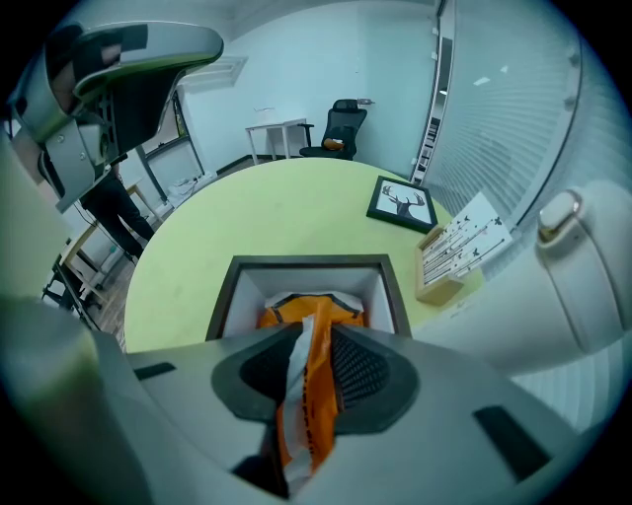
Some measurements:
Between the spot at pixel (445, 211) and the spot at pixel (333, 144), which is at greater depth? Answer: The spot at pixel (333, 144).
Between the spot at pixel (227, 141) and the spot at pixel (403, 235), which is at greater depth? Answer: The spot at pixel (227, 141).
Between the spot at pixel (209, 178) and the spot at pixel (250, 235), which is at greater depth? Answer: The spot at pixel (209, 178).
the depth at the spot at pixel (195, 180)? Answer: ~6.6 ft.
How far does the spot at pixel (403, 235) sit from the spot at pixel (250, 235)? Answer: ~0.9 ft.
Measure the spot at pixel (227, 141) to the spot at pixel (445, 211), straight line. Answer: ~11.0 ft.
